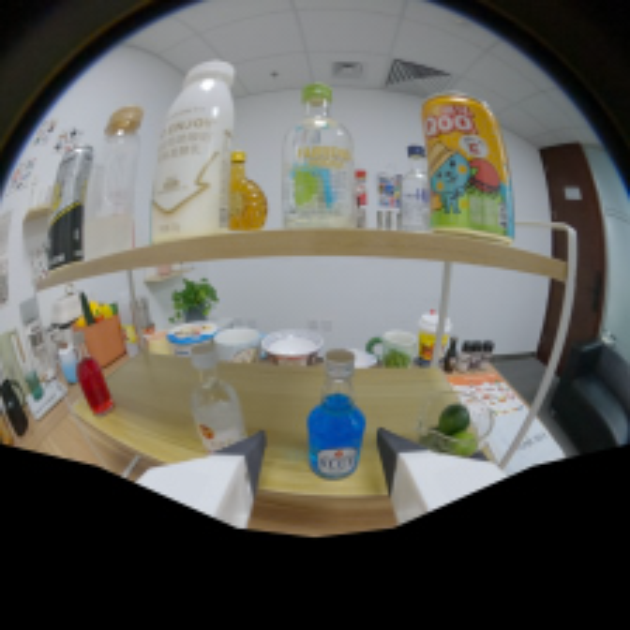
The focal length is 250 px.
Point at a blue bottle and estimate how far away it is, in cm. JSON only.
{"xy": [336, 434], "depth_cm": 14.3}
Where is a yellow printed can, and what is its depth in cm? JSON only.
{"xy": [465, 164], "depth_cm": 8.7}
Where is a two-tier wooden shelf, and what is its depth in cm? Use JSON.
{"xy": [324, 251], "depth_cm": 9.3}
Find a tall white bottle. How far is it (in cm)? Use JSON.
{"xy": [192, 153], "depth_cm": 10.1}
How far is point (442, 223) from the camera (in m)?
0.111
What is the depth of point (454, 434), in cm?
14.7
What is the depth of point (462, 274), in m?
1.830
